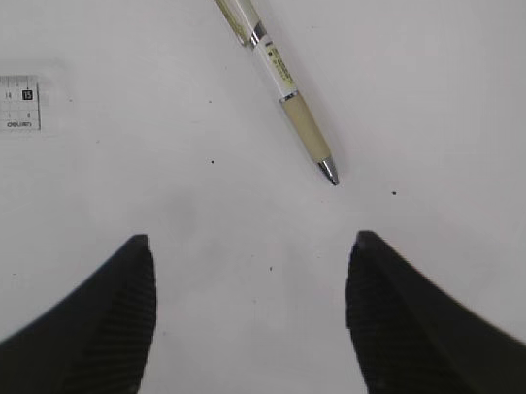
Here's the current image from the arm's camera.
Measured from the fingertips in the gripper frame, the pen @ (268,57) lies 0.5 inches to the right, 0.5 inches up and 5.6 inches forward.
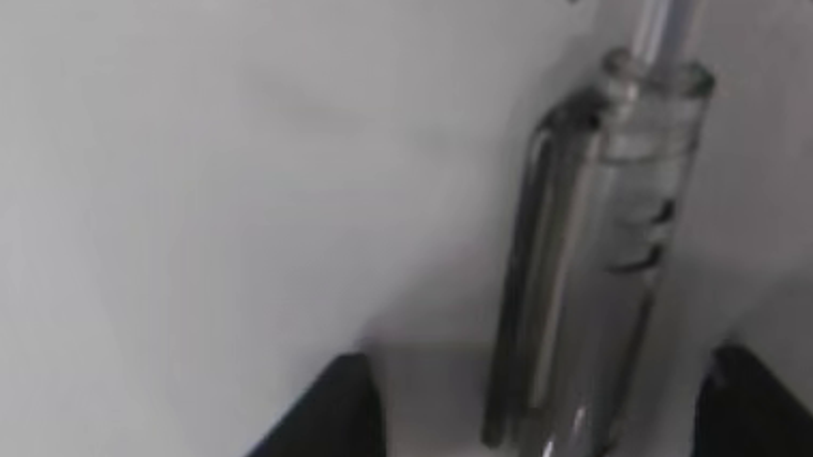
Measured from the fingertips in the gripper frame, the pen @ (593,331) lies 0.2 inches to the right, 0.6 inches up and 0.5 inches back.
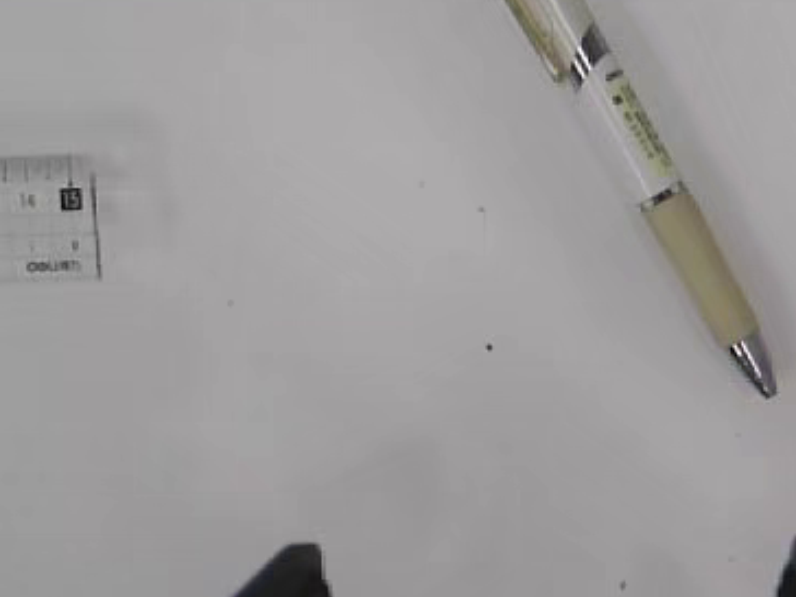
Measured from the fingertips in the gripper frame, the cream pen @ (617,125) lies 0.7 inches to the right, 0.7 inches up and 5.6 inches forward.
